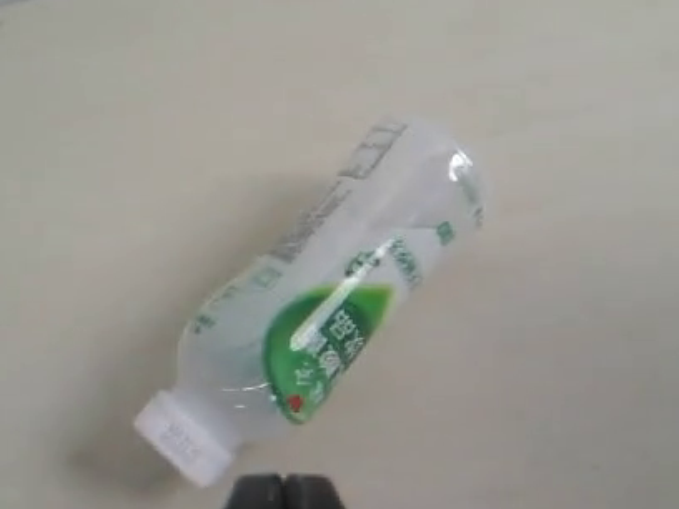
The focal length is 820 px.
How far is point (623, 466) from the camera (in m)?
0.335
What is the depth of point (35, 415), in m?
0.377
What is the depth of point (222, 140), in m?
0.423
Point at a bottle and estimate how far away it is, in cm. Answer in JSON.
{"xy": [420, 205], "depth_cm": 33.0}
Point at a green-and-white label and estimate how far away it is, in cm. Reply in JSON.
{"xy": [328, 335], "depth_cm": 31.8}
